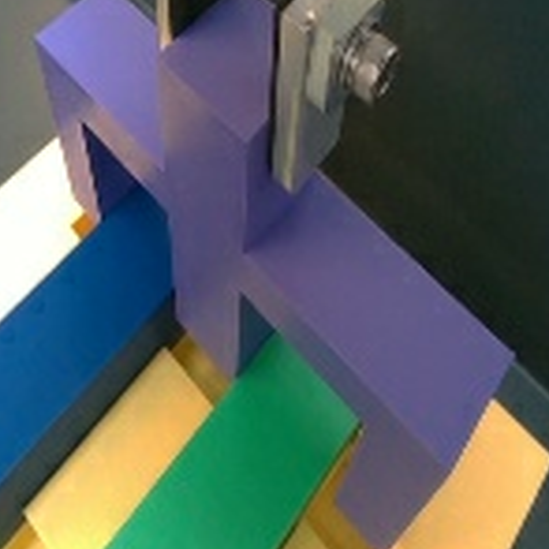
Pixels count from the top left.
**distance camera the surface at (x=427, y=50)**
Seen from the camera, the surface at (x=427, y=50) lies at a depth of 11.0 inches.

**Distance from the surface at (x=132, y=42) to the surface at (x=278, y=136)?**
A string stretched from the surface at (x=278, y=136) to the surface at (x=132, y=42) would measure 3.1 inches.

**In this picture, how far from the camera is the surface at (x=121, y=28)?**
The surface at (x=121, y=28) lies at roughly 7.4 inches from the camera.

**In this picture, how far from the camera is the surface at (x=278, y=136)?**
In camera coordinates, the surface at (x=278, y=136) has a depth of 5.2 inches.

